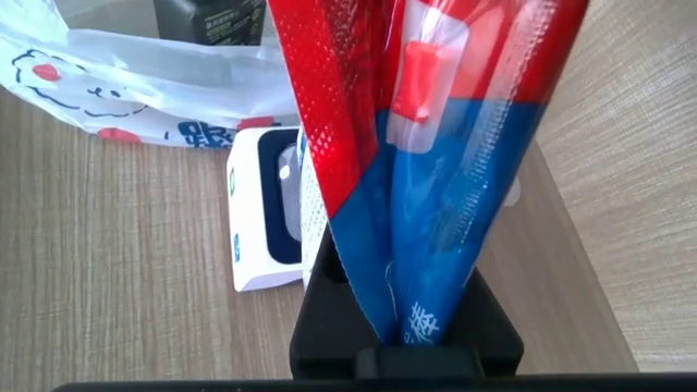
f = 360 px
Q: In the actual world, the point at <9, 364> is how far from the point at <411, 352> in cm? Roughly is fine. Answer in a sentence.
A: It comes to 22 cm.
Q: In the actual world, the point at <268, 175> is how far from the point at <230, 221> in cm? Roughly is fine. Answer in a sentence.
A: It comes to 5 cm.
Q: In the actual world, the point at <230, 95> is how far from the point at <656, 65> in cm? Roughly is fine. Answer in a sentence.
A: It comes to 32 cm.
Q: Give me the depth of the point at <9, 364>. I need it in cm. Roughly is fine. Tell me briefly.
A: Looks like 17 cm.
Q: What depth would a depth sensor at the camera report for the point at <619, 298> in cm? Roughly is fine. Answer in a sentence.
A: That's 32 cm.
